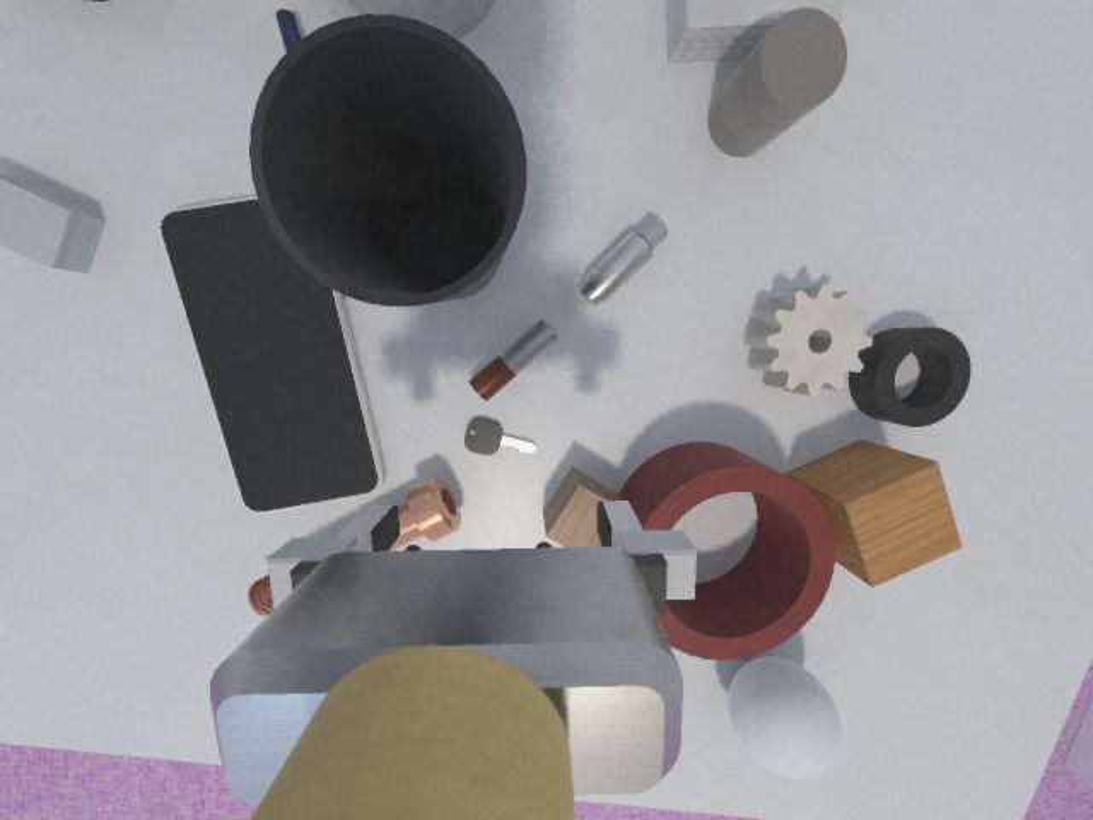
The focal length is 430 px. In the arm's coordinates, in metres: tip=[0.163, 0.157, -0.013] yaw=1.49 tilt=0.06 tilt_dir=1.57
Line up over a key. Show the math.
Key: pixel (492, 438)
Where the gripper would land: (505, 457)
Offset right in the picture: about -0.006 m
Offset up in the picture: about 0.013 m
Picture right, in the arm's axes = (cos(yaw), sin(yaw)) = (cos(1.49), sin(1.49)) = (0.081, 0.997)
Picture up, in the arm's axes = (-sin(yaw), cos(yaw)) = (-0.997, 0.081)
Move = offset right * picture right + offset up * picture up = -0.006 * (0.081, 0.997) + 0.013 * (-0.997, 0.081) = (-0.013, -0.005) m
Target = tip + move = (0.163, 0.157) + (-0.013, -0.005) = (0.150, 0.152) m
Length of the move = sqrt((-0.013)^2 + (-0.005)^2) = 0.014 m
Lined up before the move (within 0.02 m)? 0.014 < 0.02, so yes
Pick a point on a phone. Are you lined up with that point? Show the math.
Phone: pixel (272, 361)
Where the gripper would land: (505, 457)
Offset right in the picture: about -0.114 m
Offset up in the picture: about 0.056 m
Picture right, in the arm's axes = (cos(yaw), sin(yaw)) = (cos(1.49), sin(1.49)) = (0.081, 0.997)
Picture up, in the arm's axes = (-sin(yaw), cos(yaw)) = (-0.997, 0.081)
Move = offset right * picture right + offset up * picture up = -0.114 * (0.081, 0.997) + 0.056 * (-0.997, 0.081) = (-0.065, -0.109) m
Target = tip + move = (0.163, 0.157) + (-0.065, -0.109) = (0.098, 0.048) m
Length of the move = sqrt((-0.065)^2 + (-0.109)^2) = 0.127 m
Lined up (within 0.02 m)? 0.127 >= 0.02, so no
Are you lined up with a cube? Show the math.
Cube: pixel (576, 509)
Where the gripper would land: (505, 457)
Offset right in the picture: about 0.036 m
Offset up in the picture: about -0.019 m
Picture right, in the arm's axes = (cos(yaw), sin(yaw)) = (cos(1.49), sin(1.49)) = (0.081, 0.997)
Picture up, in the arm's axes = (-sin(yaw), cos(yaw)) = (-0.997, 0.081)
Move = offset right * picture right + offset up * picture up = 0.036 * (0.081, 0.997) + (-0.019) * (-0.997, 0.081) = (0.022, 0.034) m
Target = tip + move = (0.163, 0.157) + (0.022, 0.034) = (0.185, 0.191) m
Length of the move = sqrt(0.022^2 + 0.034^2) = 0.040 m
Lined up (within 0.02 m)? 0.040 >= 0.02, so no
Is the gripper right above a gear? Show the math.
Gear: pixel (793, 332)
Where the gripper would land: (505, 457)
Offset right in the picture: about 0.147 m
Offset up in the picture: about 0.067 m
Picture right, in the arm's axes = (cos(yaw), sin(yaw)) = (cos(1.49), sin(1.49)) = (0.081, 0.997)
Picture up, in the arm's axes = (-sin(yaw), cos(yaw)) = (-0.997, 0.081)
Move = offset right * picture right + offset up * picture up = 0.147 * (0.081, 0.997) + 0.067 * (-0.997, 0.081) = (-0.055, 0.152) m
Target = tip + move = (0.163, 0.157) + (-0.055, 0.152) = (0.108, 0.309) m
Length of the move = sqrt((-0.055)^2 + 0.152^2) = 0.162 m
Lined up (within 0.02 m)? 0.162 >= 0.02, so no
